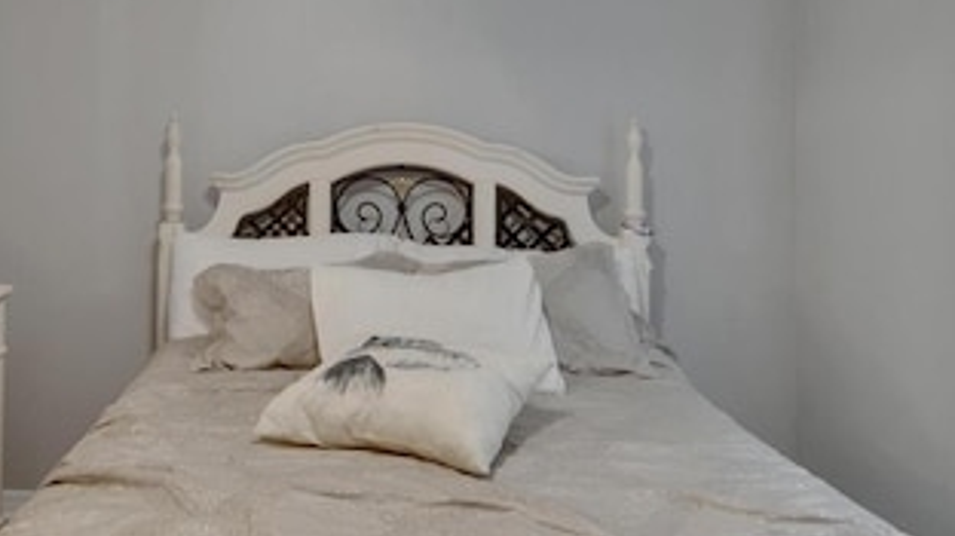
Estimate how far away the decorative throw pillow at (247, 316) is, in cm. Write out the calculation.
Opposite edges: (195, 314), (313, 314)
True span ≈ 32.8 cm
Span in pixels = 313 - 195 = 118 px
Focal length ≈ 960 px
Depth = focal length × true span / span in pixels = 960 × 32.8 / 118 = 266.8 cm
